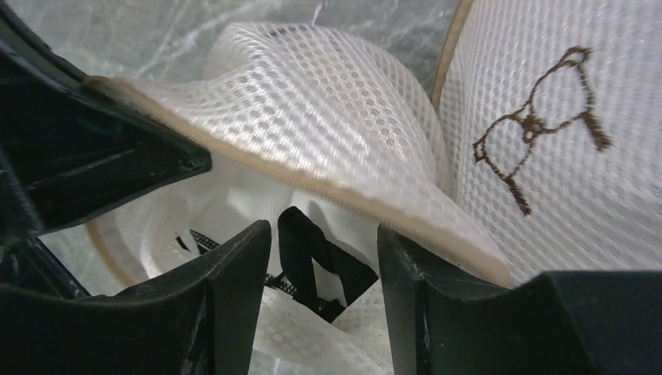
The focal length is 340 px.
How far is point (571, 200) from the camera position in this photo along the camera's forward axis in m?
0.167

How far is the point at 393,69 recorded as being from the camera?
0.523 feet

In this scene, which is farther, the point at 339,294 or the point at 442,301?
the point at 339,294

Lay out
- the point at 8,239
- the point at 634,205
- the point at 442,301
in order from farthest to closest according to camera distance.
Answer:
the point at 634,205 > the point at 8,239 > the point at 442,301

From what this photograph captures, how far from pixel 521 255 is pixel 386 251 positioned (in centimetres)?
9.6

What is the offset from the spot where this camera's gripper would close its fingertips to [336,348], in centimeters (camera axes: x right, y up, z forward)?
(0.6, -5.6, 0.7)

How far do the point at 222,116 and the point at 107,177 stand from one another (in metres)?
0.081

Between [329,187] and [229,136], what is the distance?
0.117 feet

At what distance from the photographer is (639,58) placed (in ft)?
0.522

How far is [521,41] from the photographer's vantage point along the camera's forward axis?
0.181 meters

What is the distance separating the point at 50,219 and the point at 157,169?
47mm

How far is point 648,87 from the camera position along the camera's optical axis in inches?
6.19

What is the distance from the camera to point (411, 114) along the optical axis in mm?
144

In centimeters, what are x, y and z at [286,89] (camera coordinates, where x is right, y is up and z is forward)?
(-1.8, 3.4, 11.9)

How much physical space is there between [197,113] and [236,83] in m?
0.018

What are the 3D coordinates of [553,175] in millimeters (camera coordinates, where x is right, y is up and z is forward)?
(110, 5, 171)

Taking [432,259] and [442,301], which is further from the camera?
[432,259]

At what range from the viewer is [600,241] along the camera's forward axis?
0.530ft

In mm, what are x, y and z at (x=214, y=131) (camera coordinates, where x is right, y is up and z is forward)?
(-39, 17, 108)

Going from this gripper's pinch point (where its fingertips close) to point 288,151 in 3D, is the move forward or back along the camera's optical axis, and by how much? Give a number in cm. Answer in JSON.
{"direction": "back", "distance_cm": 4.3}

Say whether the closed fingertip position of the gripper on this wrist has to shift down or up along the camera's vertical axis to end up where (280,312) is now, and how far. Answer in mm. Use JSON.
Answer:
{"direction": "down", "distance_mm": 43}

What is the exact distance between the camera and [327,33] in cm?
15.3

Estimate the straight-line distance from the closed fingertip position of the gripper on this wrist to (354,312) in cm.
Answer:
5.0

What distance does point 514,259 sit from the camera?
0.578ft

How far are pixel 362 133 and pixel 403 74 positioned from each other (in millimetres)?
64

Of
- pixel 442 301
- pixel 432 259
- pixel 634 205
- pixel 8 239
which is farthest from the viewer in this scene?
pixel 634 205

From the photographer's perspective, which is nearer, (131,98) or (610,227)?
(131,98)
